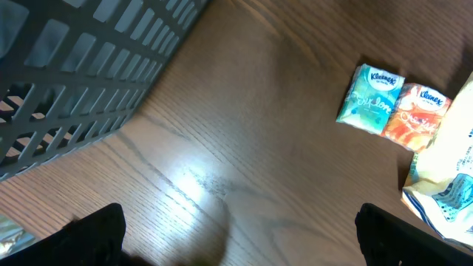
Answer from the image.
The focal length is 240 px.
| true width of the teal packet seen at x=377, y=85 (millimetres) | 55 |
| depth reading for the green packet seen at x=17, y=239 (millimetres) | 367 |
